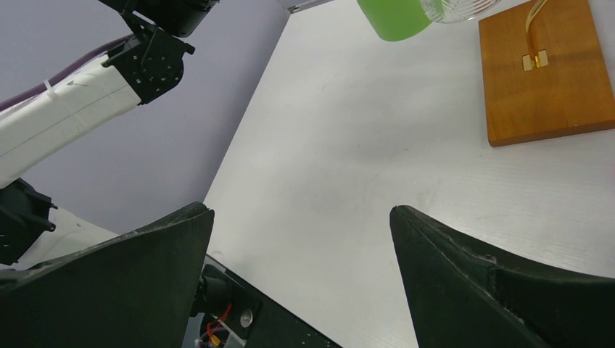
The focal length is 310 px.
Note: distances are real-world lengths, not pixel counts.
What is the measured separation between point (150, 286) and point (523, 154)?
42.9cm

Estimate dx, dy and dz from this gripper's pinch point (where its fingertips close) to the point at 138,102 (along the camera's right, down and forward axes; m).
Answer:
(-0.186, -0.097, 0.201)

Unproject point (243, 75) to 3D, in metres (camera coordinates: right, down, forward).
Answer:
(-0.178, -0.282, 0.900)

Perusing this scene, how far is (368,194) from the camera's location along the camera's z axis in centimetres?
50.0

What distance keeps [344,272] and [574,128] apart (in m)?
0.339

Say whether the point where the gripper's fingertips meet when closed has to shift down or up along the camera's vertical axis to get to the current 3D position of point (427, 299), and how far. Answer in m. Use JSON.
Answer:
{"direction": "down", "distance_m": 0.025}

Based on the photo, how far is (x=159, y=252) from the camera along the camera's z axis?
97 mm

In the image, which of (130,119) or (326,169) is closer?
(326,169)

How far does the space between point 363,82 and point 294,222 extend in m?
0.301

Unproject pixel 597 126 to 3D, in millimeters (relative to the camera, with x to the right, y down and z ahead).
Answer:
(317, -50, 336)

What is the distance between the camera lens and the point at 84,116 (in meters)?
0.333

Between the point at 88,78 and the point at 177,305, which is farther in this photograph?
the point at 88,78

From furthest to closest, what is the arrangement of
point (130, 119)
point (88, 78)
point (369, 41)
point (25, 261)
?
point (130, 119) → point (369, 41) → point (25, 261) → point (88, 78)

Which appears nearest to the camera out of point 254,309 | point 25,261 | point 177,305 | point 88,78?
point 177,305

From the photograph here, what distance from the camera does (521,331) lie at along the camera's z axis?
61 mm

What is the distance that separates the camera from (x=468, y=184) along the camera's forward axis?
407 mm

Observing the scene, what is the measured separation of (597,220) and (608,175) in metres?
0.049

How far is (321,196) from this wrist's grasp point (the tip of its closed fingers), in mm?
415

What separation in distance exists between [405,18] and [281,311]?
1.498 feet

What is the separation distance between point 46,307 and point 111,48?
0.370m

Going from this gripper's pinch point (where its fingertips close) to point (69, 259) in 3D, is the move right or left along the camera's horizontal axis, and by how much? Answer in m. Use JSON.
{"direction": "left", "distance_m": 0.055}

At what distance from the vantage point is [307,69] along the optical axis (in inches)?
29.37

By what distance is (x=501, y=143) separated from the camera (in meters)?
0.393

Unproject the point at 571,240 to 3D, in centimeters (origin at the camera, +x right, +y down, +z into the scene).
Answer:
(27.6, 7.0, 32.0)

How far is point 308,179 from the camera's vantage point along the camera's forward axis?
0.599 meters

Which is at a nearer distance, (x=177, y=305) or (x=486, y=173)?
(x=177, y=305)

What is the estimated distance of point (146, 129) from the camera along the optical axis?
0.732 m
